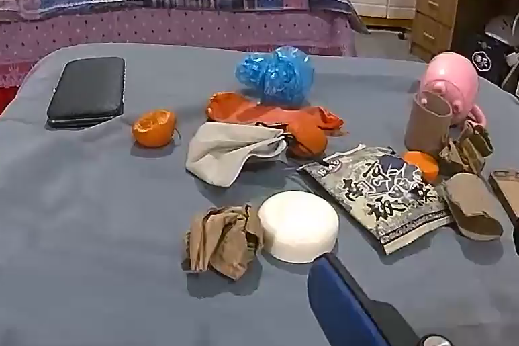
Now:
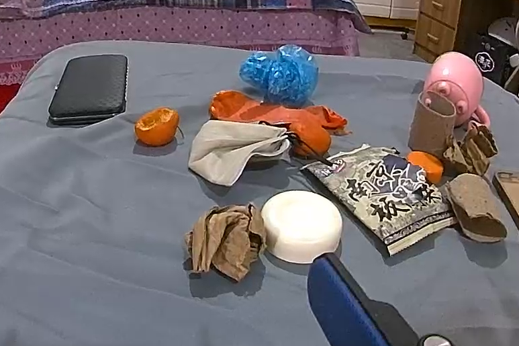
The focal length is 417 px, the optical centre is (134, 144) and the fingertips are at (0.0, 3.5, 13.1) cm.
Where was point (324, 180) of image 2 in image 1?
[321, 180]
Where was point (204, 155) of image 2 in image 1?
[201, 156]
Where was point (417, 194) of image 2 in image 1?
[414, 193]
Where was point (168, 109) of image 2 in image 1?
[165, 111]
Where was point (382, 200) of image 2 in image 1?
[378, 200]
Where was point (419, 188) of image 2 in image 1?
[416, 187]
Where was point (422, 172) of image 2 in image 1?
[418, 171]
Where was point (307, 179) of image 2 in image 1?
[303, 180]
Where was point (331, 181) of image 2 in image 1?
[327, 181]
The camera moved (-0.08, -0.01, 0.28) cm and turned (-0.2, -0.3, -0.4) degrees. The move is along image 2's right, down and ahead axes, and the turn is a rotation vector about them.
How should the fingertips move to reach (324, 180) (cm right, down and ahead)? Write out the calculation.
Match in image 1: (321, 180)
Lens distortion: too large to triangulate
Depth by eye ≈ 30.6 cm
Right of the camera ≈ 15.1 cm
Down from the camera ≈ 2.9 cm
From the fingertips = (right, down, depth) − fingertips = (15.1, 2.9, 30.6) − (0.0, 3.5, 13.1) = (15.1, -0.6, 17.5) cm
Would closing now pinch that exact spot? no
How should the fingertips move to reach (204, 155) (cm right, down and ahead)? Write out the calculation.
Match in image 1: (201, 156)
Lens distortion: small
With the camera's turn undone = (201, 156) rotated by (0.2, 0.3, 0.4) degrees = (203, 155)
Parallax in x = 203 − 204 = -1 px, too small to triangulate
Depth by eye ≈ 34.4 cm
Right of the camera = (x − centre x) × depth ÷ focal length = (204 − 134) × 34.4 ÷ 417 = 5.8 cm
Down from the camera = (y − centre y) × depth ÷ focal length = (155 − 144) × 34.4 ÷ 417 = 0.9 cm
From the fingertips = (right, down, depth) − fingertips = (5.8, 0.9, 34.4) − (0.0, 3.5, 13.1) = (5.8, -2.6, 21.3) cm
Would closing now pinch that exact spot? no
